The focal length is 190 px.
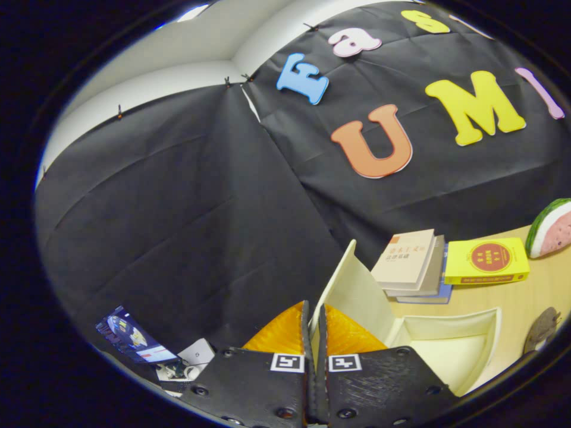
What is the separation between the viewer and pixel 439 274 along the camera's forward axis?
1.217 feet

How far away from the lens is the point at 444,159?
50.3cm

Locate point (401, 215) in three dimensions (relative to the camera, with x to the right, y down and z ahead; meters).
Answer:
(0.505, 0.006, 0.730)

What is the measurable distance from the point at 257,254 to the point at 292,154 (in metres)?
0.59

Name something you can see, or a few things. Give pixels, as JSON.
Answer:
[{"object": "watermelon plush", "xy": [556, 228]}, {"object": "cream storage box", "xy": [488, 333]}, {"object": "dark brown shoe", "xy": [541, 330]}, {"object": "white card", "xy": [197, 353]}, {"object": "yellow book", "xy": [486, 261]}, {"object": "lit screen", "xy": [134, 339]}]

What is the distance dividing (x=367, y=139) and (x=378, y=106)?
0.18 metres

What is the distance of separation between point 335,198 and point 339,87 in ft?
2.06

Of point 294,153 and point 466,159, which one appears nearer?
point 466,159

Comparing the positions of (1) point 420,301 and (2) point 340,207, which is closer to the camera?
(1) point 420,301

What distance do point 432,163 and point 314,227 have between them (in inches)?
25.35

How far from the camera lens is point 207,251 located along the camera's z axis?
0.73 meters

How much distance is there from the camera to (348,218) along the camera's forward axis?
0.93m

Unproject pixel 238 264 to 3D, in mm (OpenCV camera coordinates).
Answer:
(-205, 243, 773)

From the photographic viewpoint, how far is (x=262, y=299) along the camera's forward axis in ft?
2.58

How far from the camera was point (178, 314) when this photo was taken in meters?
0.62

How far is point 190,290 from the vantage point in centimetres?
66.7

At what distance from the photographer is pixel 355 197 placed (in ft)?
2.78

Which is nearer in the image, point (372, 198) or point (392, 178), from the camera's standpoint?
point (392, 178)
